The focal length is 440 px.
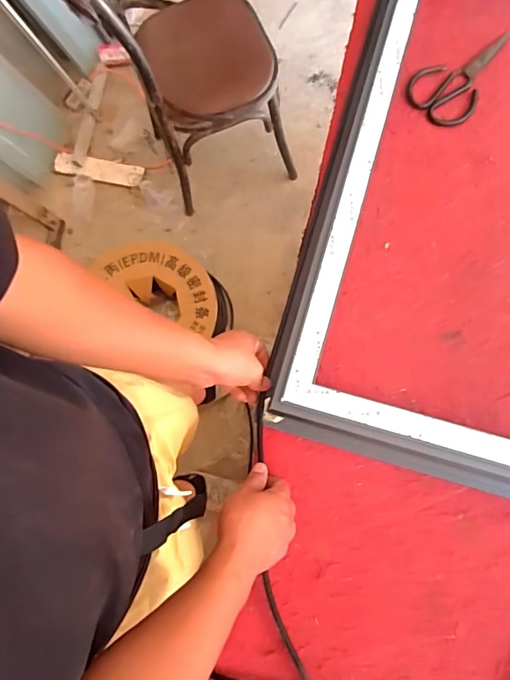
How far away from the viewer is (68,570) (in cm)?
31.8

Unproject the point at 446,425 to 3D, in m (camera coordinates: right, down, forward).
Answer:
(0.252, 0.112, 0.560)

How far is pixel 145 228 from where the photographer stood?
1620 millimetres

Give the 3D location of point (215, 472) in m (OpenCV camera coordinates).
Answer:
(-0.116, 0.419, 1.390)

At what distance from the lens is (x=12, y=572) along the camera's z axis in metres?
0.279

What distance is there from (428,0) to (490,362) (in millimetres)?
641

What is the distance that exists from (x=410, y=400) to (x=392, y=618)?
0.294 metres

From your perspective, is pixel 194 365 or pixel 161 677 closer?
pixel 161 677

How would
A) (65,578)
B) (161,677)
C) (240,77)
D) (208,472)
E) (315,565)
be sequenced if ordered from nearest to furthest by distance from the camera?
(65,578) < (161,677) < (315,565) < (240,77) < (208,472)

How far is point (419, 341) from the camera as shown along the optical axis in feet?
2.129

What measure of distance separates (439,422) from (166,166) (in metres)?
1.419

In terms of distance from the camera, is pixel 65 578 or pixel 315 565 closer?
pixel 65 578

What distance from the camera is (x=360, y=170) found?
2.120 feet

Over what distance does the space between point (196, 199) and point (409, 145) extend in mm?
1069

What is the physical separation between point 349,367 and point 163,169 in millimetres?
1289

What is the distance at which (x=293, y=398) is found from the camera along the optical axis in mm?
581

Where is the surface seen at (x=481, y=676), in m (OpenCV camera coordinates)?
(0.298, 0.439, 0.550)

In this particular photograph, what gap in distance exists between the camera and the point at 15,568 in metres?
0.282

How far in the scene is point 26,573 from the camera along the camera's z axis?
0.288 metres

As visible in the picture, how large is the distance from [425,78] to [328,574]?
0.787m

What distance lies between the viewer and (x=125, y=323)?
18.57 inches

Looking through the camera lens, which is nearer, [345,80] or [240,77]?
[345,80]

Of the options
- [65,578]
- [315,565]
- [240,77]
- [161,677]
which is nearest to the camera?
[65,578]
